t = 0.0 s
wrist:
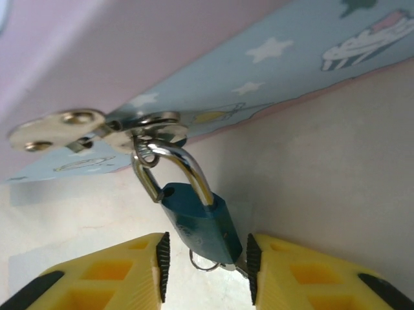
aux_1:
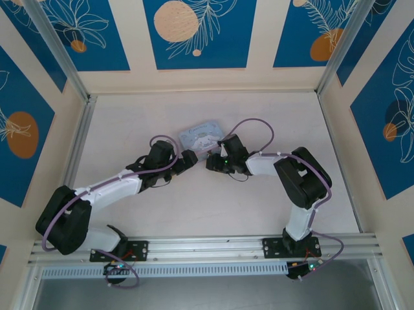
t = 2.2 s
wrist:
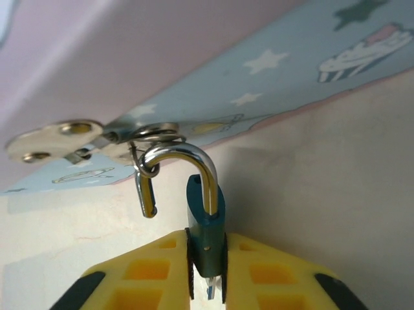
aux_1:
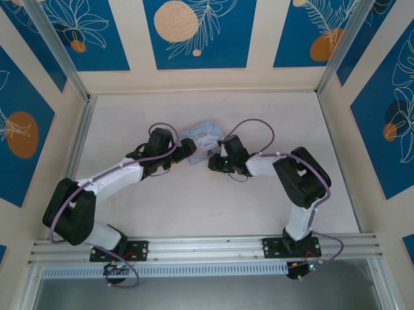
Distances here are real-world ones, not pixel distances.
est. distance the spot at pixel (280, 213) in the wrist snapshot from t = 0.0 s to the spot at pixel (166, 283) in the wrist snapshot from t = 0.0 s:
0.05 metres
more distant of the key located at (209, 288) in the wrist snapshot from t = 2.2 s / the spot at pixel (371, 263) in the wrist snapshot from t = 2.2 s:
the key located at (209, 288) in the wrist snapshot from t = 2.2 s
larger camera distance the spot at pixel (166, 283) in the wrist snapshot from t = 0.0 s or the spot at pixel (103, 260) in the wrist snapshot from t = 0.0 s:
the spot at pixel (166, 283) in the wrist snapshot from t = 0.0 s
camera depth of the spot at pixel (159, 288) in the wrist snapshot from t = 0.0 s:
0.09 metres
